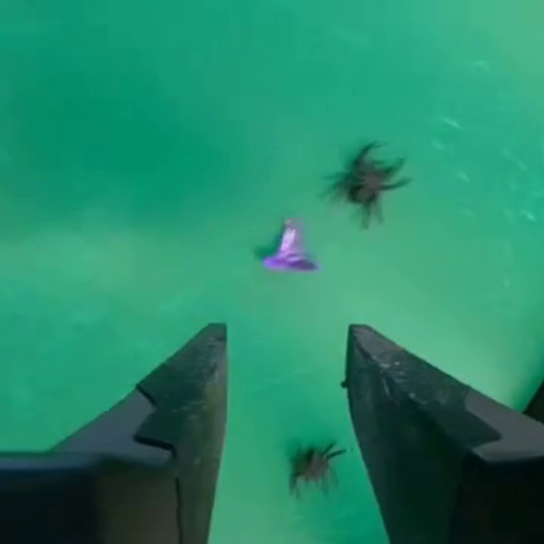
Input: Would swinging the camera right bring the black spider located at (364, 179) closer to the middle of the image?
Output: yes
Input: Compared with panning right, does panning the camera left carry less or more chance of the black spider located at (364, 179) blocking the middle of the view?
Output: less
